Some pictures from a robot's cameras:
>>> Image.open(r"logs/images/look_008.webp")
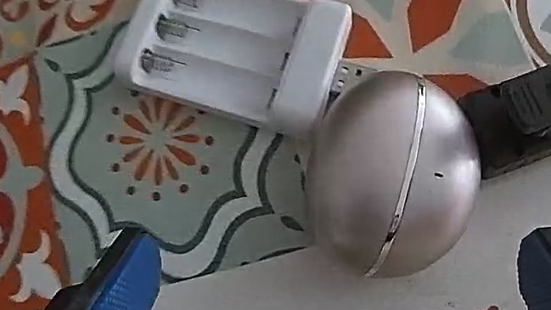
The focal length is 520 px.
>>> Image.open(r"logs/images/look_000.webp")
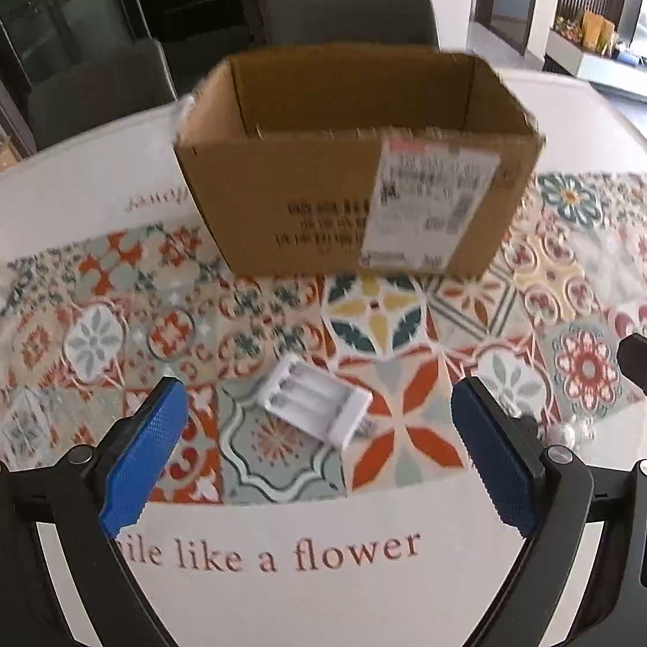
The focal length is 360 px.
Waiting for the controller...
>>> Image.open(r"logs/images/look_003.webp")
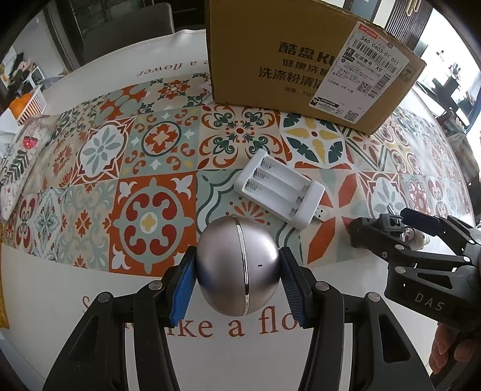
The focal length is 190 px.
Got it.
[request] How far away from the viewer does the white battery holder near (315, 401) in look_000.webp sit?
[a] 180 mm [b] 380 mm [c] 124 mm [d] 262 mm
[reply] [d] 262 mm
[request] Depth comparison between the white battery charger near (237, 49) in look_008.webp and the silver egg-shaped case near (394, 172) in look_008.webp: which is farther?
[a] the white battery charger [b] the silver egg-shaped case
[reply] [a] the white battery charger
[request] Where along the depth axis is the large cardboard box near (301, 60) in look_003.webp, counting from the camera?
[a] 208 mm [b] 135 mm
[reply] [b] 135 mm
